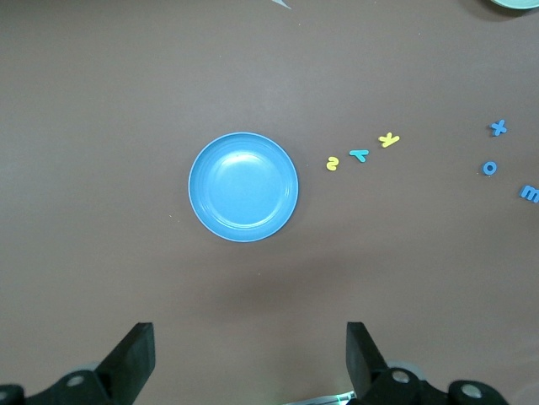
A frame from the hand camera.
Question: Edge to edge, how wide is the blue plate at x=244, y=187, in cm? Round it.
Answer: Probably around 20 centimeters.

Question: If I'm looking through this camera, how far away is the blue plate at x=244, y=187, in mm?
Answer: Its depth is about 603 millimeters.

